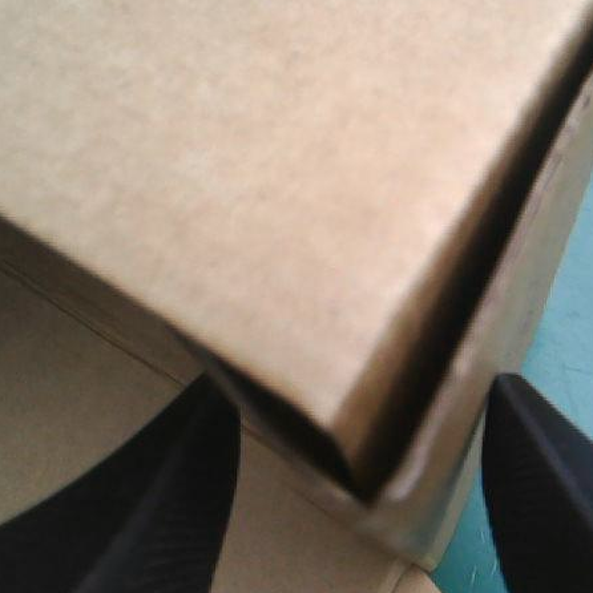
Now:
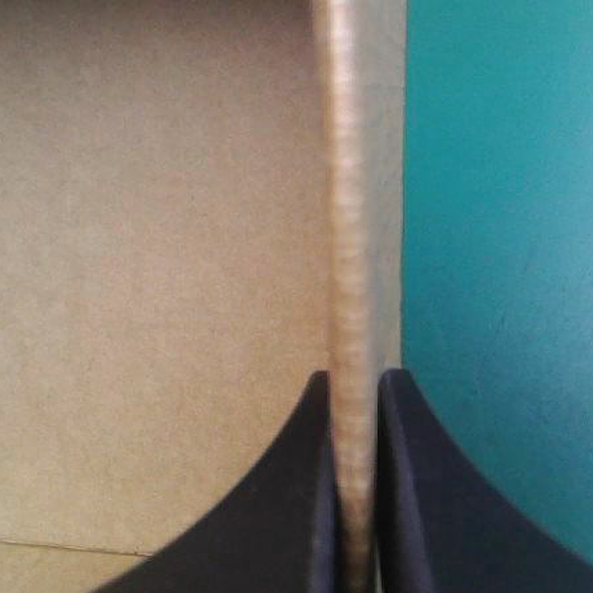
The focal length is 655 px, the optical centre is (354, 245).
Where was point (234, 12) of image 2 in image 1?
out of view
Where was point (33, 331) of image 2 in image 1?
out of view
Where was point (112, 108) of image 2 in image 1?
out of view
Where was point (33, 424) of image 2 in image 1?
out of view
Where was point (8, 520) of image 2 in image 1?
out of view
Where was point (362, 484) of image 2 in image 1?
moved
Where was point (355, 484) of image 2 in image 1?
moved
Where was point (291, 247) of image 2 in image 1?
out of view
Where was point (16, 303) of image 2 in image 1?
out of view
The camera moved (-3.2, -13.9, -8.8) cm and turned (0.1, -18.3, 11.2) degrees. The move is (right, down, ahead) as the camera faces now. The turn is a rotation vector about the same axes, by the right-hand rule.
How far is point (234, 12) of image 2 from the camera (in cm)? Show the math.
In image 1: out of view, so can't triangulate
Depth by eye ≈ 17.8 cm
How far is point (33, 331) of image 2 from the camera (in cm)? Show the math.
In image 1: out of view, so can't triangulate
Depth by eye ≈ 20.4 cm
